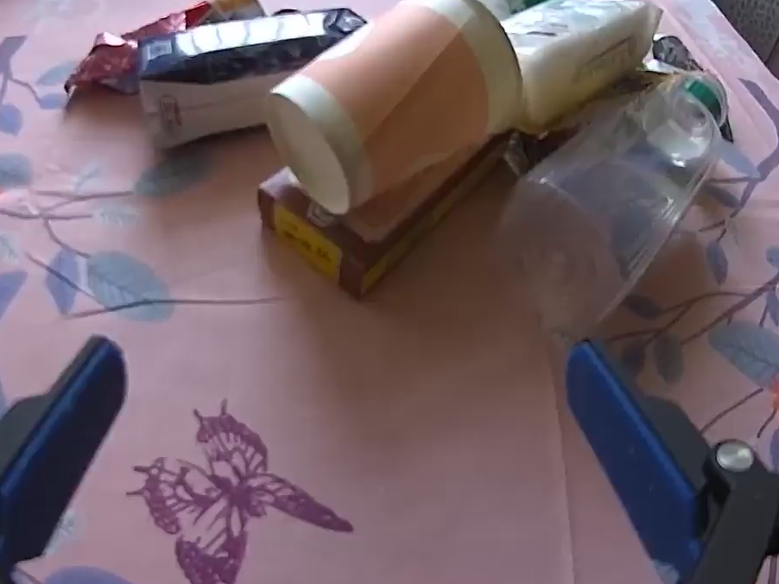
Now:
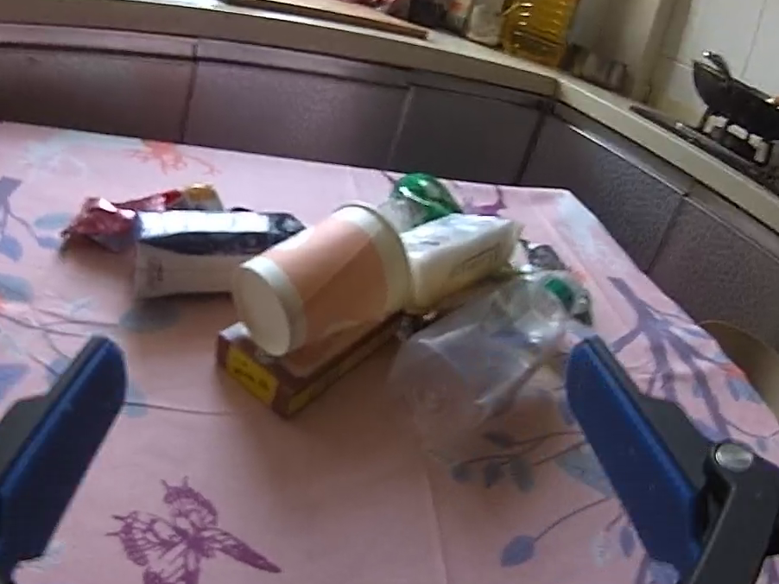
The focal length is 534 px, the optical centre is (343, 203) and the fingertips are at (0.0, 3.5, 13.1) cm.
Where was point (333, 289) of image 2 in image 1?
[407, 113]
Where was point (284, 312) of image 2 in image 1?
[337, 157]
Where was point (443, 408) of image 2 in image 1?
[570, 270]
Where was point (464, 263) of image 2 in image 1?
[591, 61]
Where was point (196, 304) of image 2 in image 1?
[232, 144]
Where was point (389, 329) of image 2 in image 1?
[493, 152]
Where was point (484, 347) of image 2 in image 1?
[616, 173]
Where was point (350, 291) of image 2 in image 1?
[433, 112]
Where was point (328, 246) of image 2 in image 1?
[396, 51]
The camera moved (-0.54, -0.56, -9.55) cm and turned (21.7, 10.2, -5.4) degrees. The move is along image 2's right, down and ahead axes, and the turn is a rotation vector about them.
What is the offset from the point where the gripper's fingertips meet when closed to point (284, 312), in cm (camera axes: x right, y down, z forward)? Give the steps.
In image 1: (337, 157)
Lens distortion: small
With the camera's turn undone = (337, 157) rotated by (-21.7, -10.2, 5.4) degrees = (232, 360)
Parallax in x = 232 − 284 = -52 px
Pixels from centre = 232 − 343 = -111 px
Depth = (focal length × move right − pixels from centre × move ahead) / parallax = (534 × (-0.54) − (-111) × (-9.55)) / (-52) = (-288.36 − 1060.05) / (-52) = -1348.41 / (-52) = 25.9 cm
Right of the camera = (x − centre x) × depth / focal length = (284 − 343) × 25.9 / 534 = -2.9 cm
Down from the camera = (y − centre y) × depth / focal length = (312 − 203) × 25.9 / 534 = 5.3 cm
Offset = (right, down, depth) − fingertips = (-2.9, 5.3, 25.9) − (0.0, 3.5, 13.1) = (-2.9, 1.8, 12.8) cm
Would closing now pinch that exact spot? no
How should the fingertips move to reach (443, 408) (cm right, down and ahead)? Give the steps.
In image 1: (570, 270)
Lens distortion: too large to triangulate
Depth ≈ 27.5 cm
Right of the camera ≈ 5.5 cm
Down from the camera ≈ 11.3 cm
Offset = (right, down, depth) − fingertips = (5.5, 11.3, 27.5) − (0.0, 3.5, 13.1) = (5.5, 7.8, 14.4) cm
Would closing now pinch that exact spot? no
